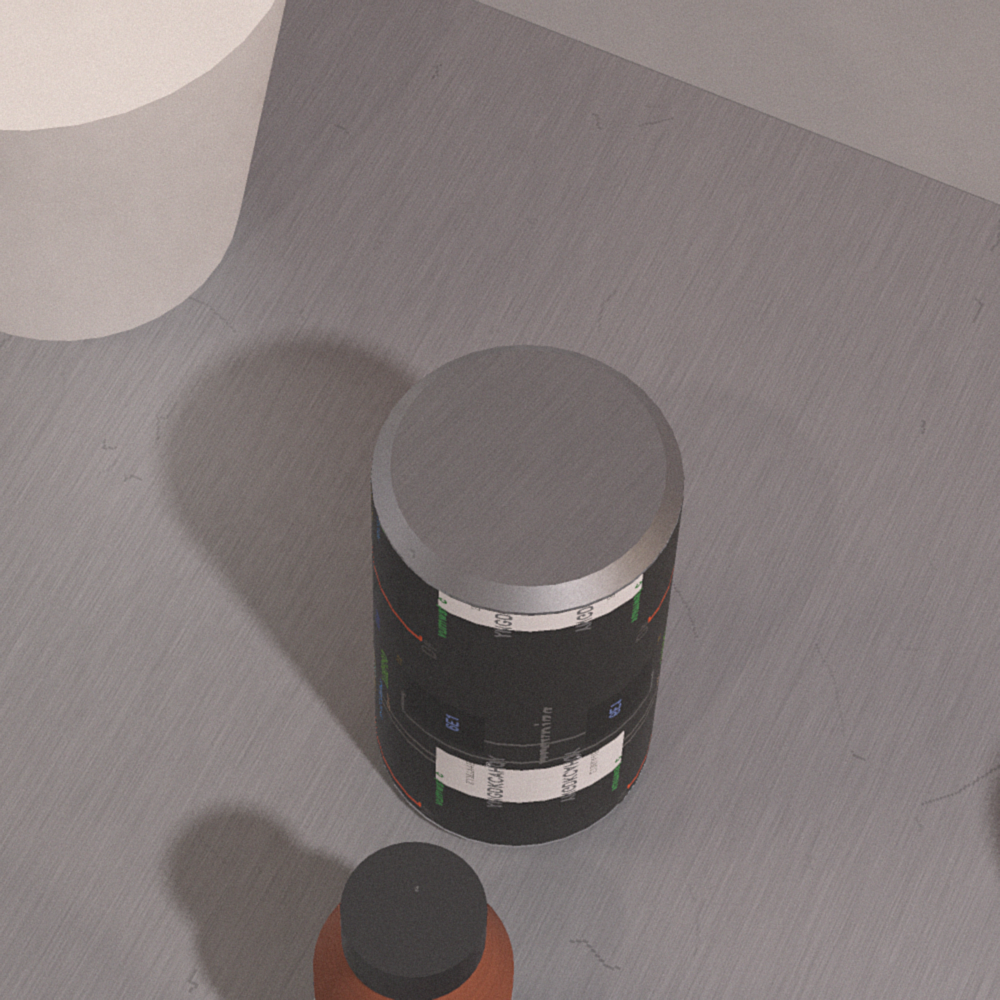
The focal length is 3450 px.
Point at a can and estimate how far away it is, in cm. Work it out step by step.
Pixel: (521, 590)
Edges: (373, 596), (669, 596)
Span in pixels = 669 − 373 = 296 px
Actual span ≈ 6.4 cm
Depth = focal length × actual span / span in pixels = 3450 × 6.4 / 296 = 74.6 cm
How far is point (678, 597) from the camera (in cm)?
84.7
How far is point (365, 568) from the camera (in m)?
0.85
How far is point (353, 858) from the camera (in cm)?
81.0
